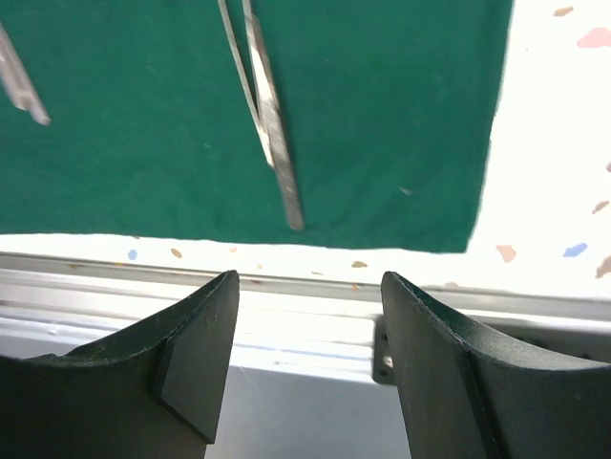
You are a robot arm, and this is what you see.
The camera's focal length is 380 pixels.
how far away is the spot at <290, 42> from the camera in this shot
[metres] approx. 0.210 m
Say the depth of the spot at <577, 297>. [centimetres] approx. 25.6 cm
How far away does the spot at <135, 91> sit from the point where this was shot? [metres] approx. 0.240 m
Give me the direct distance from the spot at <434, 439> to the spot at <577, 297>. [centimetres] approx. 22.7 cm
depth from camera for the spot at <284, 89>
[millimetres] approx. 223 mm
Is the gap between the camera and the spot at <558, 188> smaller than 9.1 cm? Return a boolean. false
